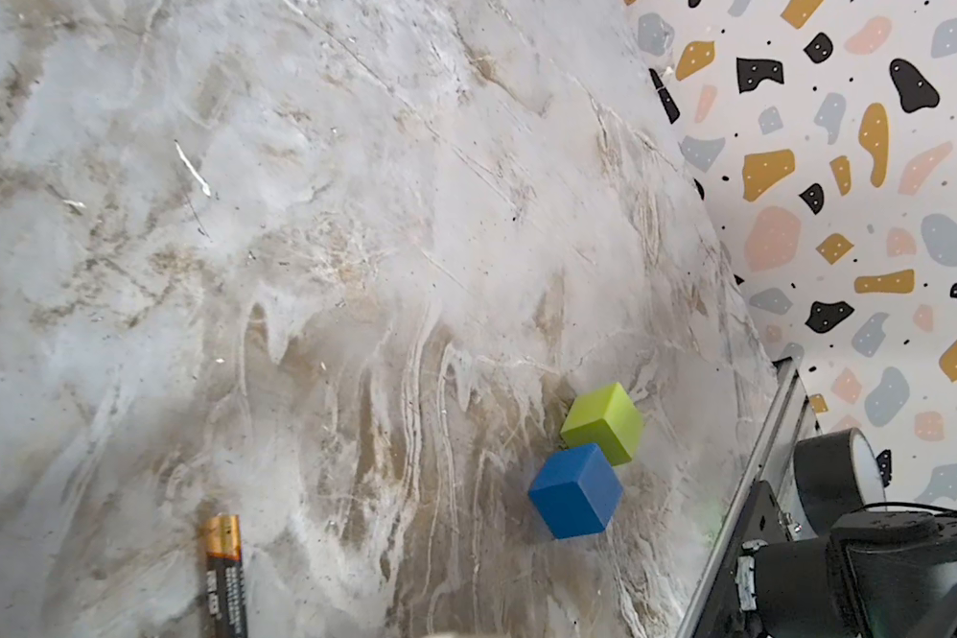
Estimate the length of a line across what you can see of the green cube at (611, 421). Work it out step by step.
Physical size: about 3.9 cm
Opposite edges: (572, 407), (641, 433)
Size in the image = sqrt((641 - 572)^2 + (433 - 407)^2) = 74 px
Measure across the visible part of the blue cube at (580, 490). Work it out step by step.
Physical size: about 4.0 cm
Opposite edges: (540, 511), (615, 474)
Size in the image = sqrt((615 - 540)^2 + (511 - 474)^2) = 84 px
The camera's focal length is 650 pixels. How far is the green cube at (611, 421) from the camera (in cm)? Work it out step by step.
Distance from the camera = focal length * physical size / size in the image = 650 * 3.9 / 74 = 34.3 cm
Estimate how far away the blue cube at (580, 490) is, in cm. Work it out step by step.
Distance from the camera = focal length * physical size / size in the image = 650 * 4.0 / 84 = 31.0 cm
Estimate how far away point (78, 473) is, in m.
0.179
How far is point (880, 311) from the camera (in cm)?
64.0
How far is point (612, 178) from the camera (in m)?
0.476
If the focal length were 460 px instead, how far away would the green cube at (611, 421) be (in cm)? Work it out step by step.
Distance from the camera = focal length * physical size / size in the image = 460 * 3.9 / 74 = 24.2 cm
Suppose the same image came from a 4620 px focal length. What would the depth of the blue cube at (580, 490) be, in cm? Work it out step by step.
Distance from the camera = focal length * physical size / size in the image = 4620 * 4.0 / 84 = 220.0 cm
